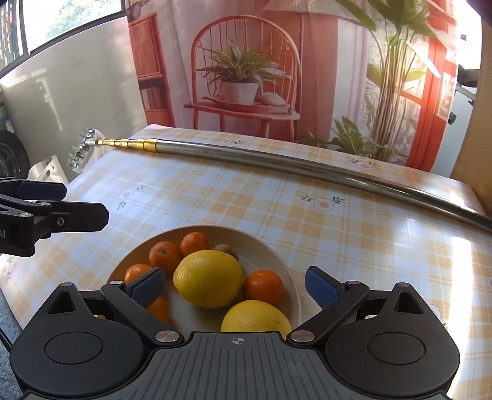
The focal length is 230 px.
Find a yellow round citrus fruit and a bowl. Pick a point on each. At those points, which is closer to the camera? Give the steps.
Yellow round citrus fruit: at (207, 278), depth ≈ 18.5 cm
Bowl: at (188, 318), depth ≈ 20.7 cm
Depths: 18.5 < 20.7
Closer to the camera: yellow round citrus fruit
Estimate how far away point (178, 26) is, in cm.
61.7
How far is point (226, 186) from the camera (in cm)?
36.5
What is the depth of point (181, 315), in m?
0.210
